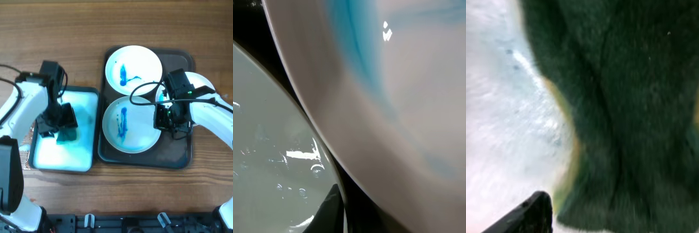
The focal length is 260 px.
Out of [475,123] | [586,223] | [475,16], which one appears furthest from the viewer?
[586,223]

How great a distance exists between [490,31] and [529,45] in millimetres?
13

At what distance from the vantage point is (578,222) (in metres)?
0.137

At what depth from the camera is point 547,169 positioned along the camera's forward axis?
12.8 centimetres

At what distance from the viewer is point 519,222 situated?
7.6 cm

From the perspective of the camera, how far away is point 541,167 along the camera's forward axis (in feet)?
0.416

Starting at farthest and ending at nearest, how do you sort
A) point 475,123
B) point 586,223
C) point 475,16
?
point 586,223, point 475,123, point 475,16

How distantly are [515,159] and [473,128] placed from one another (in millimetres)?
22

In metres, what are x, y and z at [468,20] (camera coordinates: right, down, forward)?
(-0.037, -0.032, 0.091)

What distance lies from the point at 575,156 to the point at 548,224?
33 mm

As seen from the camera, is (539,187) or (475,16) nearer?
(475,16)

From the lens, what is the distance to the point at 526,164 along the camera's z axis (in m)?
0.126

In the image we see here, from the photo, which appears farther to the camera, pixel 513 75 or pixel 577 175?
pixel 577 175

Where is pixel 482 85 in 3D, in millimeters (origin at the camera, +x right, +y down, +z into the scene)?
(-37, -12, 105)

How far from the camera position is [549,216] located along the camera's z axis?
99 mm

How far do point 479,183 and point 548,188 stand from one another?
0.109 ft

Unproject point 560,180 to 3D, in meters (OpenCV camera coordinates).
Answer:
(-0.010, 0.032, 0.131)

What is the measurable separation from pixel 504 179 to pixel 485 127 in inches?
1.26

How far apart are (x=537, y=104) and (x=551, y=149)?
0.023 m

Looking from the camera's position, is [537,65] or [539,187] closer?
[537,65]

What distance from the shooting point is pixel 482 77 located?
10.3 cm

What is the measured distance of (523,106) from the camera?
10.8 cm

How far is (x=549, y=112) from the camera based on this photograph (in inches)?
4.29
